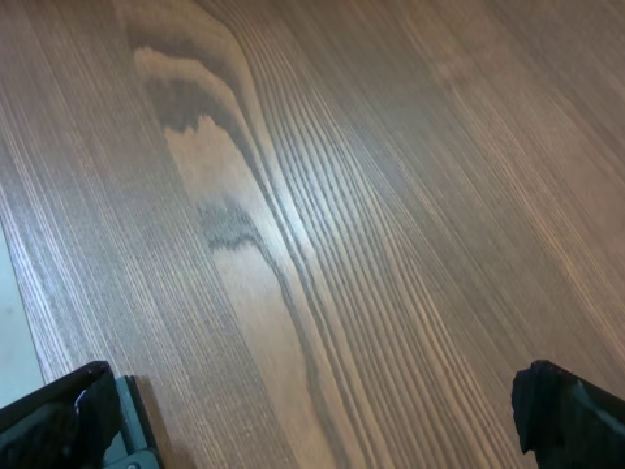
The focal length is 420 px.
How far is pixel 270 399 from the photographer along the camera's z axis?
1.041 feet

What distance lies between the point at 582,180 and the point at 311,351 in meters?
0.308

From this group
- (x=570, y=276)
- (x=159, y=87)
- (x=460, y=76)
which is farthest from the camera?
(x=460, y=76)

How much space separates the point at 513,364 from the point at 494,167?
0.594 feet

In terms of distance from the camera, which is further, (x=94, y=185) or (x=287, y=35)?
(x=287, y=35)

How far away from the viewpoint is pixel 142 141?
1.268 feet

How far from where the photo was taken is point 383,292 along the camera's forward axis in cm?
35.1

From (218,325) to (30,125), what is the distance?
25.3 cm

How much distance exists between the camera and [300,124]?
15.81 inches

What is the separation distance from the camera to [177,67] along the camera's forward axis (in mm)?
416

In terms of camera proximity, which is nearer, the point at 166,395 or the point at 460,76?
the point at 166,395

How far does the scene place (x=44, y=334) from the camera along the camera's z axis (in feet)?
1.067

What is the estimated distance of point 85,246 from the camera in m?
0.350

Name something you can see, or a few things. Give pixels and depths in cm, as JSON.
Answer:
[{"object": "table", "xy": [399, 194], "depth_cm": 38.3}]

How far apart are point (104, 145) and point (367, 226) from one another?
0.246 meters

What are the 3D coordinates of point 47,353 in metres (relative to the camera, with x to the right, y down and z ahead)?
(-0.199, 0.090, 0.321)

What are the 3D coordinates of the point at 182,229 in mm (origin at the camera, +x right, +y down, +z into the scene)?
(-109, -4, 359)

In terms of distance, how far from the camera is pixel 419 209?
1.243 ft
